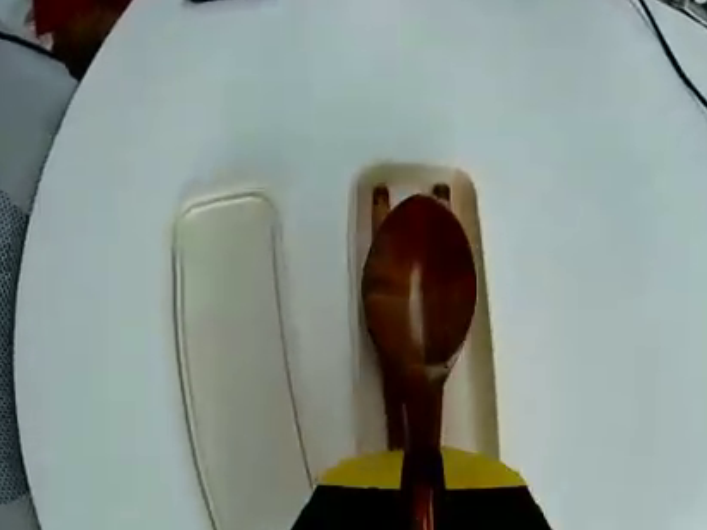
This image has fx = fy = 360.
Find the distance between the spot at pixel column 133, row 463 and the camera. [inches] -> 5.2
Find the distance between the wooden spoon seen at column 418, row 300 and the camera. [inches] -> 4.7
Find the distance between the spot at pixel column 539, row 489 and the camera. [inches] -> 4.9
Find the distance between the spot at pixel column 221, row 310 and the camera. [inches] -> 6.0
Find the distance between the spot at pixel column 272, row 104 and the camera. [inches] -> 7.4
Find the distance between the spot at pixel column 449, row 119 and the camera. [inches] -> 7.2
